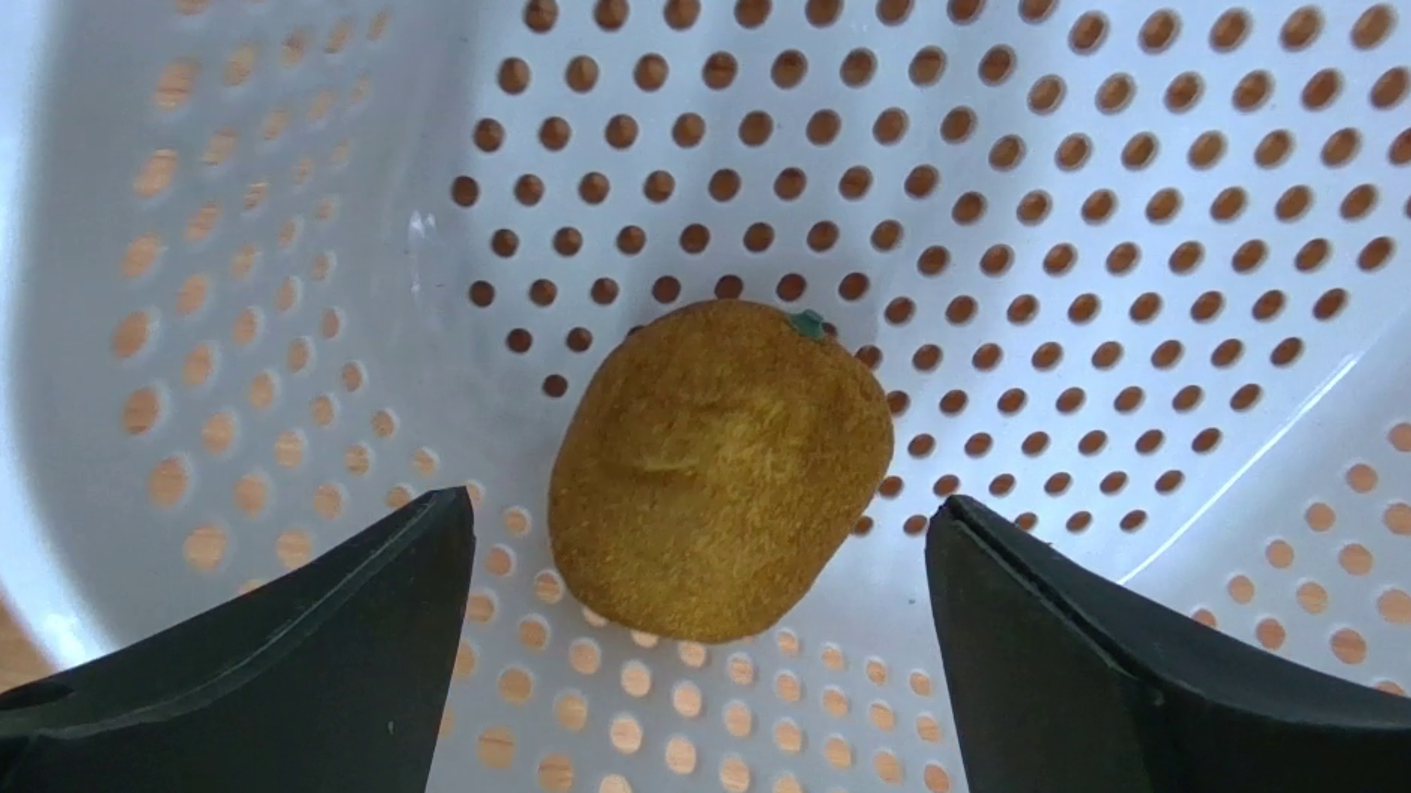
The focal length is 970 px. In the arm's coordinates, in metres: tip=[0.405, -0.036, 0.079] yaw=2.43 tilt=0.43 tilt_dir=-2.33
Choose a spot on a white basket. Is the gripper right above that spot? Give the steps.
White basket: at (1219, 231)
Going straight down, the gripper lands at: (692, 482)
Gap right in the image ≈ 0.099 m
Gap up in the image ≈ 0.029 m
Image right, in the arm's axes = (cos(yaw), sin(yaw)) = (cos(2.43), sin(2.43)) = (-0.757, 0.653)
Image up, in the arm's axes = (-sin(yaw), cos(yaw)) = (-0.653, -0.757)
Move = gap right × image right + gap up × image up = 0.099 × (-0.757, 0.653) + 0.029 × (-0.653, -0.757) = (-0.094, 0.043) m
Goal = tip + move = (0.405, -0.036) + (-0.094, 0.043) = (0.311, 0.007) m
Length of the move = √((-0.094)² + 0.043²) = 0.103 m
Lined up (within 0.02 m)? 0.103 ≥ 0.02, so no
